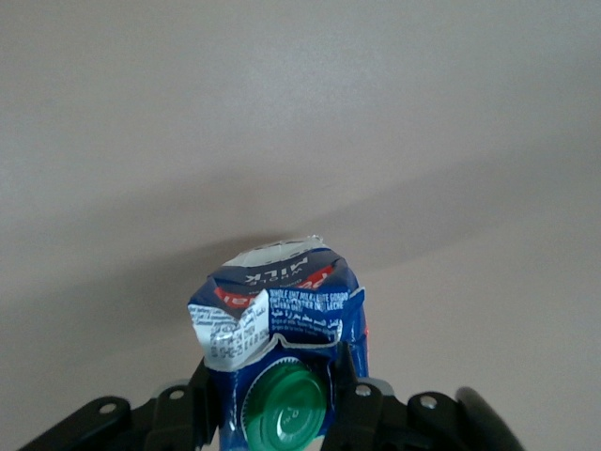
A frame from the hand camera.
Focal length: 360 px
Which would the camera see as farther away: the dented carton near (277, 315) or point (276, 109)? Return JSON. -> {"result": "point (276, 109)"}
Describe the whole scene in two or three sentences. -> A black gripper reaches in from the bottom of the photo, with its jaws on either side of a crumpled blue package that has white and red printing and a round green cap. Behind it is a plain, pale grey surface with soft shadows across it.
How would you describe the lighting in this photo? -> The lighting is rather dim and soft, with diffuse shadows on the plain surface.
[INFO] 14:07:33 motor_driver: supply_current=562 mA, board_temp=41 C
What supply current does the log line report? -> 562 mA
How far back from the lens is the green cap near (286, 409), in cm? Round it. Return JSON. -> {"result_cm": 12}
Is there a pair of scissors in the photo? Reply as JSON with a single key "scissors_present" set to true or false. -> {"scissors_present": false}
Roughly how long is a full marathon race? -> A marathon is about 42.2 kilometres long.
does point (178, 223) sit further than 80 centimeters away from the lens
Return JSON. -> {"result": false}
